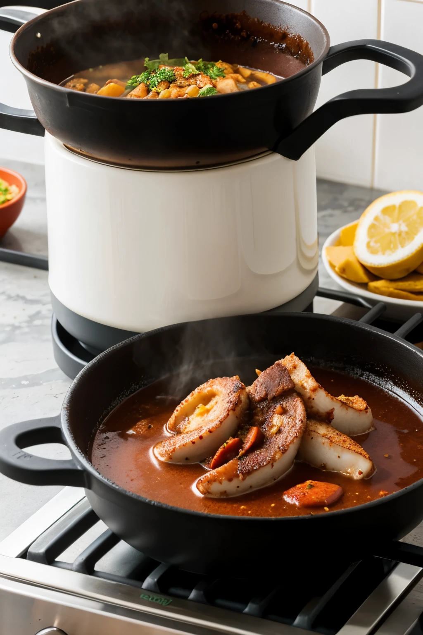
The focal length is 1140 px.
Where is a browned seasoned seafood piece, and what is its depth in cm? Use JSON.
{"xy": [264, 455], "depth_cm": 84.6}
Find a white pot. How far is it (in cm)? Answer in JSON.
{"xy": [178, 238], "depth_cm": 94.0}
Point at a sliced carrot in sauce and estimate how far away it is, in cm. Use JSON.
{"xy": [313, 494], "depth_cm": 83.0}
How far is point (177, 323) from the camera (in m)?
0.976
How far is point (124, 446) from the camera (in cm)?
90.7
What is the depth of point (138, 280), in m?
0.961
